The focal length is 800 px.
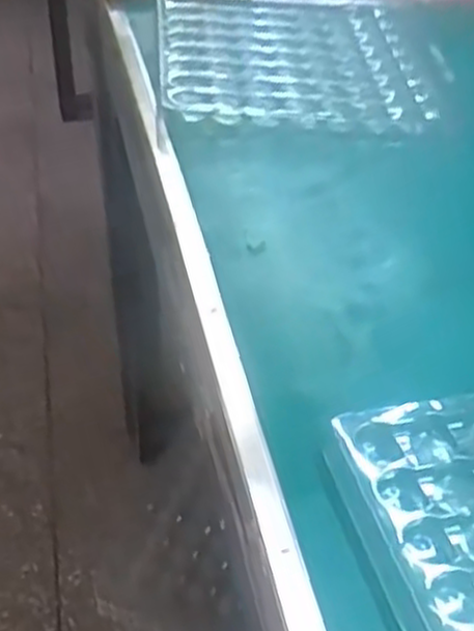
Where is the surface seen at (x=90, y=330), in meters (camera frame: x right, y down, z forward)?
(-0.290, 0.036, 1.638)

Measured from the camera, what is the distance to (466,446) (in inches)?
17.54

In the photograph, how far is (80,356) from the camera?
5.136ft

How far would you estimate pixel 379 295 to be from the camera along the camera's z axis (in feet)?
1.888

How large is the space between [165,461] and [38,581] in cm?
30.5

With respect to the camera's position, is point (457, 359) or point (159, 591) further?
point (159, 591)

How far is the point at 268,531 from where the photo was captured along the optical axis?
0.396 m

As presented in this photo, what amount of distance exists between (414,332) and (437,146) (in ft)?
0.963

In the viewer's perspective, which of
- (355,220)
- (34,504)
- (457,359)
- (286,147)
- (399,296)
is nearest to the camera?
(457,359)

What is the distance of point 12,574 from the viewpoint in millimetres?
1146

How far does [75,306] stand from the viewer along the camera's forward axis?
1.719 meters

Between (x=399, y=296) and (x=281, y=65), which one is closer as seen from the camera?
(x=399, y=296)

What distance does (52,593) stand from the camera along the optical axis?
3.714 feet

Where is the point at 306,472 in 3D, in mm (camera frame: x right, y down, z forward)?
(39, 88, 439)

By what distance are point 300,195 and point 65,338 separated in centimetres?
102.2

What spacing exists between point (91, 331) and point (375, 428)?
1.249 meters

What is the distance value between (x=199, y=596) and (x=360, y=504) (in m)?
0.432

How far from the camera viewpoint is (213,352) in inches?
19.82

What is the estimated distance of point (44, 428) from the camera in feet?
4.702

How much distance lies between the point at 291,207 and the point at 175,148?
124 mm

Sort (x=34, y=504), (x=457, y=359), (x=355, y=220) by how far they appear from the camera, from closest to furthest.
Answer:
(x=457, y=359), (x=355, y=220), (x=34, y=504)

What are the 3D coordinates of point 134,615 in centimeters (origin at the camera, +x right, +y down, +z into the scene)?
(-10.9, 31.6, 80.9)

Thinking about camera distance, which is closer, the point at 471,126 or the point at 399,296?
the point at 399,296
